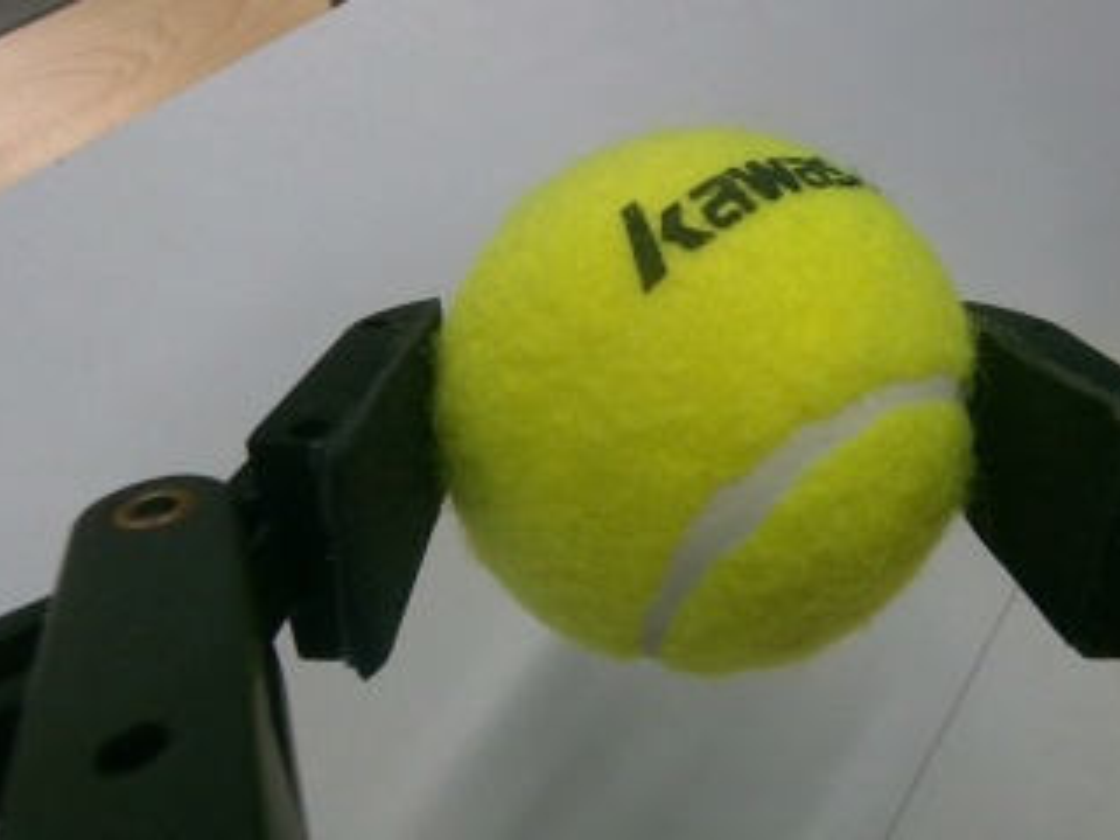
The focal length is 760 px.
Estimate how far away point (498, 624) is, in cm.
17.6
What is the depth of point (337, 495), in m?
0.07
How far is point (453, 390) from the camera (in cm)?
7.6
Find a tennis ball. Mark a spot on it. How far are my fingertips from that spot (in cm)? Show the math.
Where the fingertips would meet: pixel (680, 387), depth ~ 10.8 cm
Tennis ball: pixel (701, 397), depth ~ 6.1 cm
Forward = object depth - fingertip depth = 6.1 - 10.8 = -4.7 cm
Right of the fingertips ~ 0.0 cm
Down from the fingertips ~ 0.3 cm
Straight-line distance = sqrt(forward**2 + right**2 + down**2) = sqrt((-4.7)**2 + 0.0**2 + 0.3**2) = 4.7 cm
